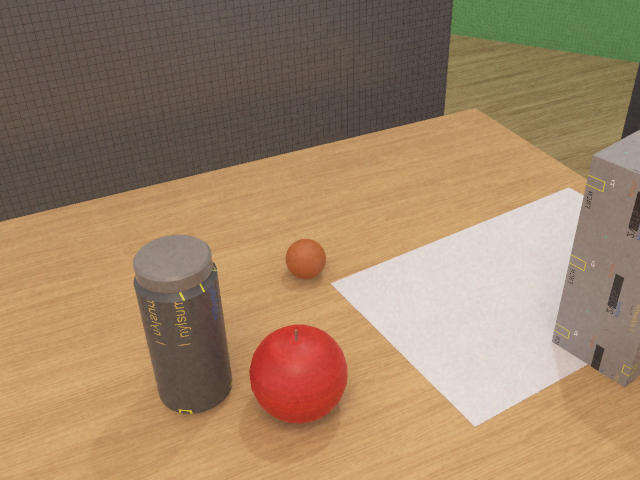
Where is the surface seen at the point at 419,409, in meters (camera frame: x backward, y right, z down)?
(-0.603, 0.085, 0.144)

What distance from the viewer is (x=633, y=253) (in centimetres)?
55.5

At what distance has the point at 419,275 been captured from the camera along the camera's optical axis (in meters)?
0.75

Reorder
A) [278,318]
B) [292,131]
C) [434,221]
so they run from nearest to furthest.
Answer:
[278,318] < [434,221] < [292,131]

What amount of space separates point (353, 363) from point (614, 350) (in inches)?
8.93

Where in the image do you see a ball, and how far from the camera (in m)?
(305,258), 0.726 m

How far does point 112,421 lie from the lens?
602 millimetres

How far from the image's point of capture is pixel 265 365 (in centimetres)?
56.1

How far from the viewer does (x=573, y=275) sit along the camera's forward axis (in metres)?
0.61

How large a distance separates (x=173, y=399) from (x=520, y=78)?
2.97m

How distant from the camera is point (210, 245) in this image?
809 mm

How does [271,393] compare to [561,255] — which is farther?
[561,255]

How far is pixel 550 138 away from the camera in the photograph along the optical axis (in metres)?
2.75

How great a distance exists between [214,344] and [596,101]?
282.6 cm

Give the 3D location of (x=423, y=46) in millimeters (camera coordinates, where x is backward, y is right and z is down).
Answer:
(-1110, 162, -303)

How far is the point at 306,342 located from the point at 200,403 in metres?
0.11

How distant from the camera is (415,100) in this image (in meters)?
1.16

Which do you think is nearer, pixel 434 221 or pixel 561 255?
pixel 561 255
